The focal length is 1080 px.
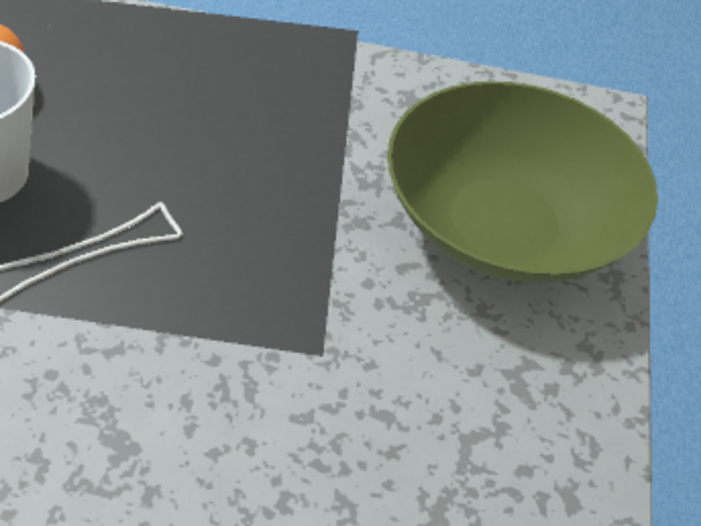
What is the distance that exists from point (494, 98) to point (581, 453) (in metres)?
0.27

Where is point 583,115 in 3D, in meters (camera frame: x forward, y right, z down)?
(0.804, 0.168, -0.108)

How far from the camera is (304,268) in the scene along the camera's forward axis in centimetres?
74.8

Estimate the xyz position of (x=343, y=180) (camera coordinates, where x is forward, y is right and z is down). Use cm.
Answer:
(80.5, -0.5, -6.1)

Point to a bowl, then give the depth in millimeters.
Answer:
(520, 180), 819 millimeters

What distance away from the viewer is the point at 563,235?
31.04 inches

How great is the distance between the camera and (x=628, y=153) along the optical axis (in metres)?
0.78

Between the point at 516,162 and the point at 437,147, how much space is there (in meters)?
0.06

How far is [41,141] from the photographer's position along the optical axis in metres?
0.80

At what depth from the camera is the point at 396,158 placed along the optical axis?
0.76m

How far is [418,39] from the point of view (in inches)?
77.38

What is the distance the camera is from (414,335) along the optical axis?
72.4 centimetres

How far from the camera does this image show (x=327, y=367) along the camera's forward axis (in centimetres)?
70.0
